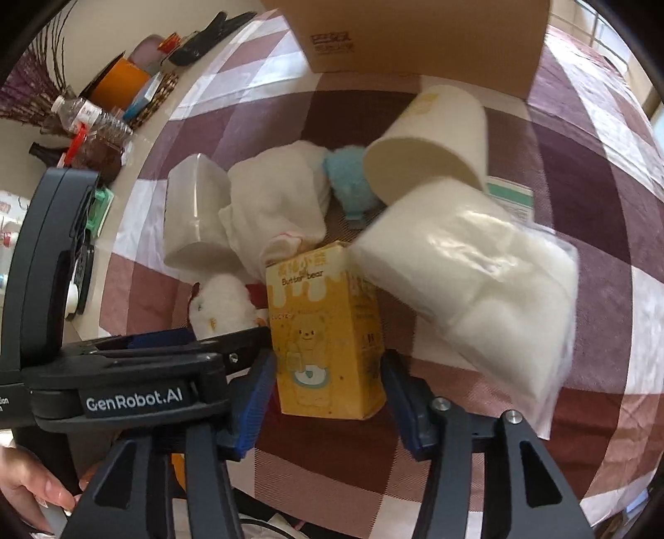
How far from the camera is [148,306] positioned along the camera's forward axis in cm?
20.7

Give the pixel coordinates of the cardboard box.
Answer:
[419,32]

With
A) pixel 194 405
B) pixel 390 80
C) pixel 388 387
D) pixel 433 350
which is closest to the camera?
pixel 194 405

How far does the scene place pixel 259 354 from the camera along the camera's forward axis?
116 millimetres

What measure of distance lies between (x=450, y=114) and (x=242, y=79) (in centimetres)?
28.9

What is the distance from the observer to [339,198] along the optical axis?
149 mm

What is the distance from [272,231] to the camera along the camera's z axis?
0.474 feet

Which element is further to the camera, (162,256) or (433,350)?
(162,256)

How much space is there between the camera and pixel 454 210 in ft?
0.273

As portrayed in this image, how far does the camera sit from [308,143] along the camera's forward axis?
0.506 ft

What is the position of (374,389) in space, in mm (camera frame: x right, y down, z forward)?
(22, 51, 112)

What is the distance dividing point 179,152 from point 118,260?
15.6 centimetres

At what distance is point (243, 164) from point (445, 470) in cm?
19.4

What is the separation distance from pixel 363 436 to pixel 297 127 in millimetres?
243

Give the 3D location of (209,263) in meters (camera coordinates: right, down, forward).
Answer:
(-0.077, -0.013, 0.152)

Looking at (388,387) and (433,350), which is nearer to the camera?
(388,387)

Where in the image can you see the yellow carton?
(323, 335)

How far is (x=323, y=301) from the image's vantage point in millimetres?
116

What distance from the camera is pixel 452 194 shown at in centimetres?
8.6
